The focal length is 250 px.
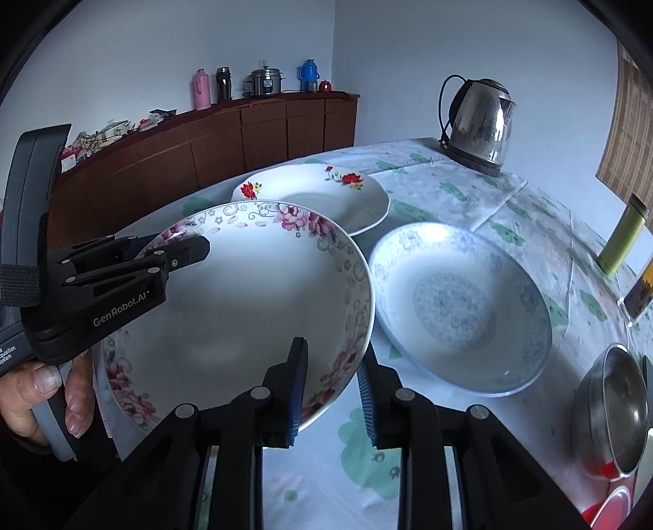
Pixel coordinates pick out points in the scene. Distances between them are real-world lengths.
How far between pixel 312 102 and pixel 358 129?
2.088ft

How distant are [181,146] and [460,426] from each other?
6.256ft

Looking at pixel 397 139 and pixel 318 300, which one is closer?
pixel 318 300

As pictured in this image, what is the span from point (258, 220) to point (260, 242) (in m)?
0.018

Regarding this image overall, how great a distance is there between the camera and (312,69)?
175.2 centimetres

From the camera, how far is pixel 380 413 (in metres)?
0.069

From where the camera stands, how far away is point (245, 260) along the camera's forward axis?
0.580 ft

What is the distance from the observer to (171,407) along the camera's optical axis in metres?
0.106

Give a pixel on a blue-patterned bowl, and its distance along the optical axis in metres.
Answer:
(461,306), 0.199 metres

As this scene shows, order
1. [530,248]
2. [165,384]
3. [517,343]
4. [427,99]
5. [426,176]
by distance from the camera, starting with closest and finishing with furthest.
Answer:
1. [165,384]
2. [517,343]
3. [530,248]
4. [426,176]
5. [427,99]

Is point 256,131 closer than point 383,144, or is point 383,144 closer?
point 383,144

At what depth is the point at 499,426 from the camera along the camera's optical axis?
0.052 metres

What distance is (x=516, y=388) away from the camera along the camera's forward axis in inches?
4.57

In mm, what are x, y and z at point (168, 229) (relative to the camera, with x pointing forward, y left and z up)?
(163, 125, 40)

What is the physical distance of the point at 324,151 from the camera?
2160mm

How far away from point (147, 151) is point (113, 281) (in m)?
1.755

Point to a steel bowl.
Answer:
(612, 412)

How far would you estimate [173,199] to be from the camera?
59.51 inches

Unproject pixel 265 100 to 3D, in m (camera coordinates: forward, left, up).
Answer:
(1.483, 0.481, 1.357)
